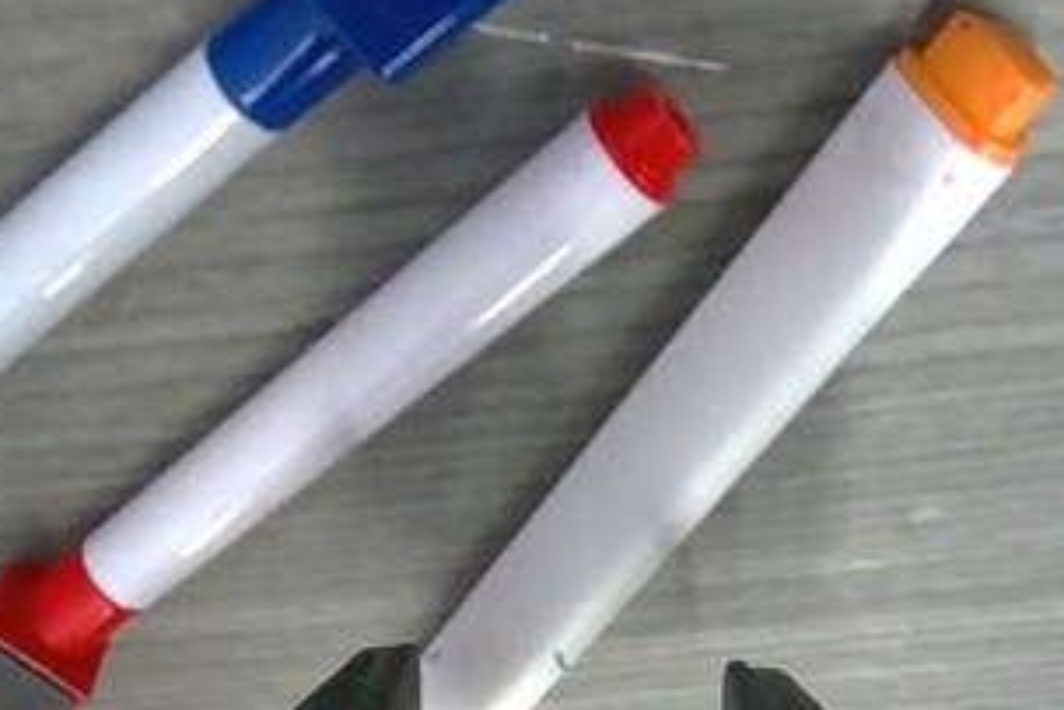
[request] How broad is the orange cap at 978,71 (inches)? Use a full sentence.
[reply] The width across the orange cap at 978,71 works out to 0.4 inches.
